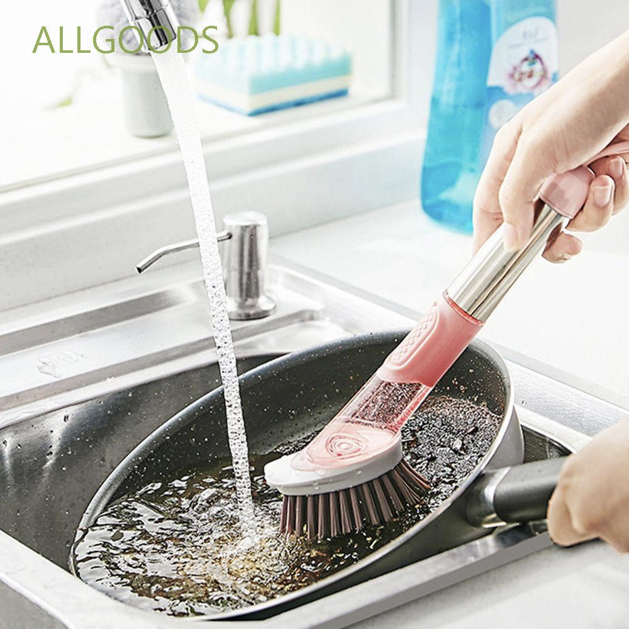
- the black frying pan distance from viewpoint: 101.7 cm
- lens-to-sponge on white dish located at x=273, y=72 distance: 126.5 cm
- depth order the white flower pot vs the pink brush grip located at x=431, y=345 - farther: the white flower pot
- spatial distance the sponge on white dish located at x=273, y=72 to the white flower pot located at x=142, y=95: 10.8 cm
- camera-nearest of pixel x=355, y=324 and pixel x=256, y=66: pixel x=355, y=324
- deeper of pixel x=477, y=124 and pixel x=512, y=528: pixel x=477, y=124
- Distance (the pink brush grip located at x=431, y=345, pixel x=256, y=66): 43.1 cm
